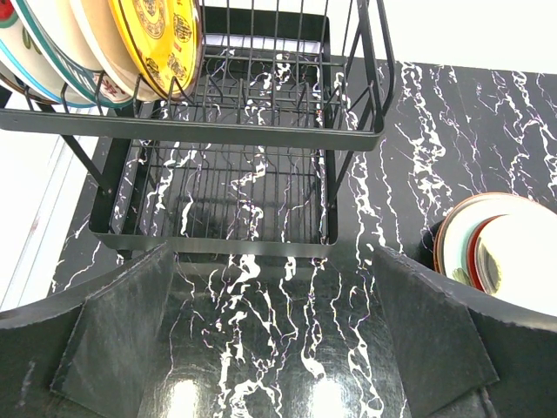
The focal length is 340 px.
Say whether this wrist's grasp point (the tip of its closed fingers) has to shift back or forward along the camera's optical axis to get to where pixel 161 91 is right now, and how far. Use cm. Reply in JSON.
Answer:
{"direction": "forward", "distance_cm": 9.2}

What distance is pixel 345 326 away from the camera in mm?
408

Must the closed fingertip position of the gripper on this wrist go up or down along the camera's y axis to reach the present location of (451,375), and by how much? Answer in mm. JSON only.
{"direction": "down", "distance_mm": 22}

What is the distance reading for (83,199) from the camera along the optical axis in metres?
0.458

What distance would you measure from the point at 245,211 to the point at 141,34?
0.268 m

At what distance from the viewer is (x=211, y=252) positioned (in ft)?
1.432

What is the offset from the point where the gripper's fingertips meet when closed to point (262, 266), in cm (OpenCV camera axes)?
(-2.0, 5.0, 28.4)

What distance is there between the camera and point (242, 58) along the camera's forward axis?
1.925 feet

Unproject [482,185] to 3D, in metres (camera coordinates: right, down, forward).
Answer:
(0.312, -0.042, 0.518)

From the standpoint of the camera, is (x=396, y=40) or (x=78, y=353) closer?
(x=78, y=353)

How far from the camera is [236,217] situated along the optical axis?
1.516 ft

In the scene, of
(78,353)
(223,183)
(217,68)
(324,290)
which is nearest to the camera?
(78,353)

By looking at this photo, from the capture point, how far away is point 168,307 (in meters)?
0.402

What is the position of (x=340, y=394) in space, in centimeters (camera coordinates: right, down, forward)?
(6.8, 20.2, 37.5)

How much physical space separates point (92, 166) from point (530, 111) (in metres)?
0.700

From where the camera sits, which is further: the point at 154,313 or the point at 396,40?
the point at 396,40

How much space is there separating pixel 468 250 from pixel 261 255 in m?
0.254

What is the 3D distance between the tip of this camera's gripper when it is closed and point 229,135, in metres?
0.110

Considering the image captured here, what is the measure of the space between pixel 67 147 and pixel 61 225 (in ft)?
0.417

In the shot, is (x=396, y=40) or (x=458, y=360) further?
(x=396, y=40)

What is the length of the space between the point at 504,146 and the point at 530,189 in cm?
8.3

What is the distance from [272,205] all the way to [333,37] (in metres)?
0.336

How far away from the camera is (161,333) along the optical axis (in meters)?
0.389

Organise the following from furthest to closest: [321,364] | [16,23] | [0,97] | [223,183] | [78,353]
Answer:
[223,183]
[321,364]
[0,97]
[16,23]
[78,353]

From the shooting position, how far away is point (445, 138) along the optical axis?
55.4 centimetres

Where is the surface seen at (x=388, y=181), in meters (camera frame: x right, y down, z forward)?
(0.163, -0.046, 0.507)

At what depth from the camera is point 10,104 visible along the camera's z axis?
22.0cm
